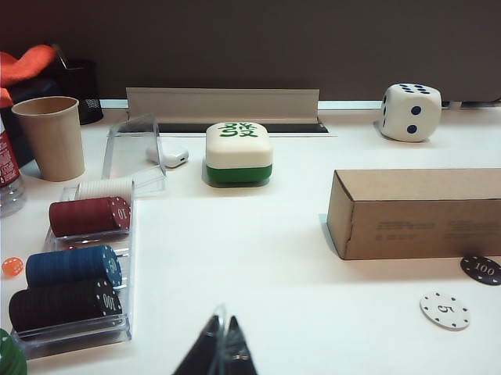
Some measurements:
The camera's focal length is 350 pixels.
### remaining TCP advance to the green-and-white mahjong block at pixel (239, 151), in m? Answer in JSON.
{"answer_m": 0.34}

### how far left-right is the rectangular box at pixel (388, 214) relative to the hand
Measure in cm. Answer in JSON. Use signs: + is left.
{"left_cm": -13}

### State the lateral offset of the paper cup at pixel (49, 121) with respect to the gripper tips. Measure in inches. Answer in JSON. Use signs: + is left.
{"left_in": 9}

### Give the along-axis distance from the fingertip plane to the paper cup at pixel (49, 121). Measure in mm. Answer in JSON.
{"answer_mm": 339}

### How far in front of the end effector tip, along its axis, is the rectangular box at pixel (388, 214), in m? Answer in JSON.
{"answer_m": 0.21}

